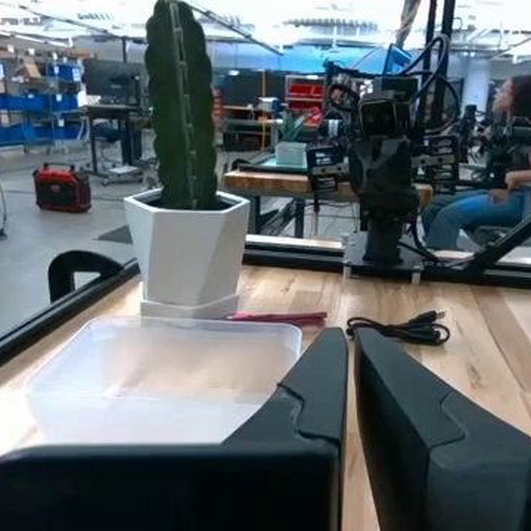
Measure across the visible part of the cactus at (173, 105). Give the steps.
True size: about 6.7 cm
Edge pixels: (152, 107), (212, 102)
Size in the image = sqrt((212 - 152)^2 + (107 - 102)^2) = 60 px
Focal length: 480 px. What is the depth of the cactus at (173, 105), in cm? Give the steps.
Distance = focal length * true size / size in the image = 480 * 6.7 / 60 = 53.6 cm
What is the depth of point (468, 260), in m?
0.76
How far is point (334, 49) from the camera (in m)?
4.64
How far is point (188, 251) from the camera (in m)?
0.54
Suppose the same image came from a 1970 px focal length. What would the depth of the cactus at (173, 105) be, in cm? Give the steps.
Distance = focal length * true size / size in the image = 1970 * 6.7 / 60 = 220.0 cm
